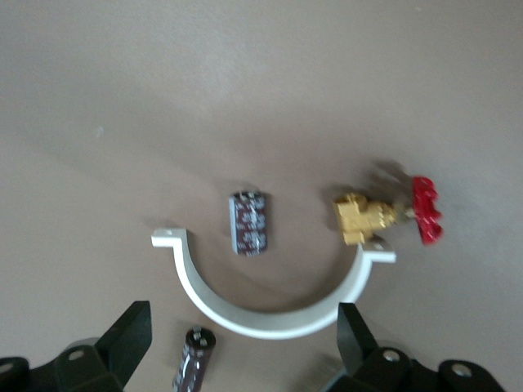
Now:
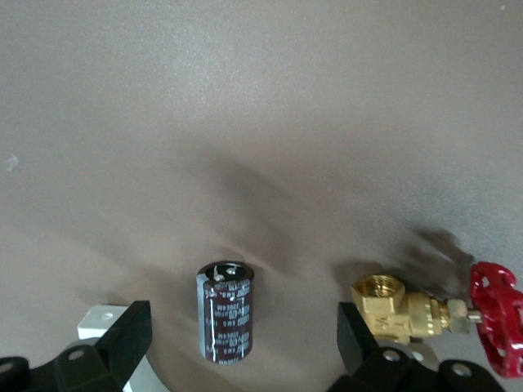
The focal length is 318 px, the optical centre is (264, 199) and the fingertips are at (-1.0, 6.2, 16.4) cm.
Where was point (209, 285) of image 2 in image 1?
[238, 202]
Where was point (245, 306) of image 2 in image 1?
[262, 216]
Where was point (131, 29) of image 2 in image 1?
[177, 36]
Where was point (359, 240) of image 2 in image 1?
[336, 171]
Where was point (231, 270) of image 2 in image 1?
[251, 194]
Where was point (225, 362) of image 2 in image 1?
[250, 253]
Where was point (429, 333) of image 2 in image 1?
[382, 226]
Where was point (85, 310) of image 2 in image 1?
[150, 232]
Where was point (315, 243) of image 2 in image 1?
[306, 175]
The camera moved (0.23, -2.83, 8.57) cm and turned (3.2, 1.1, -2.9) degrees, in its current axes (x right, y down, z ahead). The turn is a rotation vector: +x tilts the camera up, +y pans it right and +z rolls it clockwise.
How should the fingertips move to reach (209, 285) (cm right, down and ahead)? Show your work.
Same point in image 1: (238, 202)
Lens distortion: small
Without the rotation = (238, 202) rotated by (-3.2, -1.1, 2.9) degrees = (231, 218)
Parallax in y = 218 - 285 = -67 px
Pixels from centre = 218 - 199 = 19 px
Depth = (focal length × move down - pixels from centre × move ahead) / parallax = (318 × (-2.83) - 19 × 8.57) / (-67) = (-899.94 - 162.83) / (-67) = -1062.77 / (-67) = 15.9 cm
Right of the camera = (x - centre x) × depth / focal length = (209 - 264) × 15.9 / 318 = -2.8 cm
Down from the camera = (y - centre y) × depth / focal length = (285 - 199) × 15.9 / 318 = 4.3 cm
Offset = (right, down, depth) - fingertips = (-2.8, 4.3, 15.9) - (-1.0, 6.2, 16.4) = (-1.8, -1.9, -0.5) cm
Between the fingers? no
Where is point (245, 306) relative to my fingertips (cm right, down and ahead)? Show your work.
Same point in image 1: (262, 216)
Lens distortion: small
Without the rotation = (262, 216) rotated by (-3.2, -1.1, 2.9) degrees = (255, 234)
Parallax in y = 234 - 306 = -72 px
Pixels from centre = 234 - 199 = 35 px
Depth = (focal length × move down - pixels from centre × move ahead) / parallax = (318 × (-2.83) - 35 × 8.57) / (-72) = (-899.94 - 299.95) / (-72) = -1199.89 / (-72) = 16.7 cm
Right of the camera = (x - centre x) × depth / focal length = (245 - 264) × 16.7 / 318 = -1.0 cm
Down from the camera = (y - centre y) × depth / focal length = (306 - 199) × 16.7 / 318 = 5.6 cm
Offset = (right, down, depth) - fingertips = (-1.0, 5.6, 16.7) - (-1.0, 6.2, 16.4) = (0.0, -0.6, 0.3) cm
Between the fingers? yes
